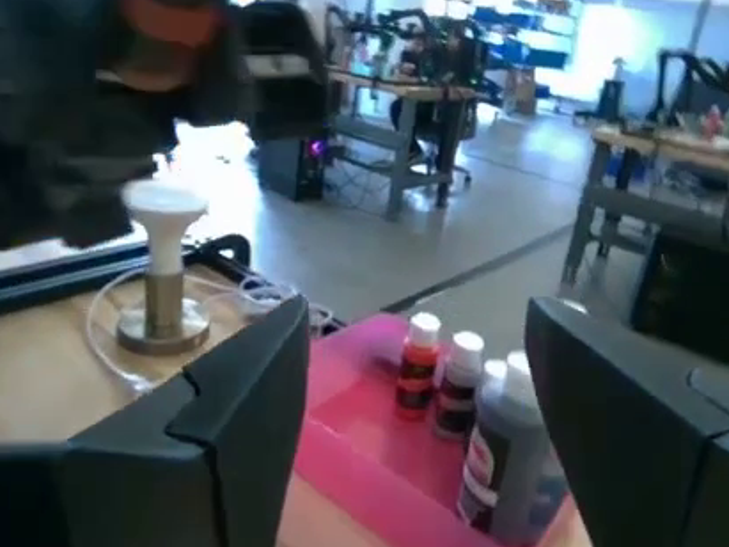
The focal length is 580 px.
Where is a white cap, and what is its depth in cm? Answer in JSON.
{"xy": [424, 322], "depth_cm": 54.1}
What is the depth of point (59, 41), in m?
0.182
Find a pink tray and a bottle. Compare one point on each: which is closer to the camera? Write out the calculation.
Pink tray: pixel (366, 475), depth ≈ 41.3 cm
Bottle: pixel (463, 359), depth ≈ 51.1 cm
Depths: 41.3 < 51.1
Closer to the camera: pink tray
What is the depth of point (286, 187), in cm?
384.6
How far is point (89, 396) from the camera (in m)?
0.526
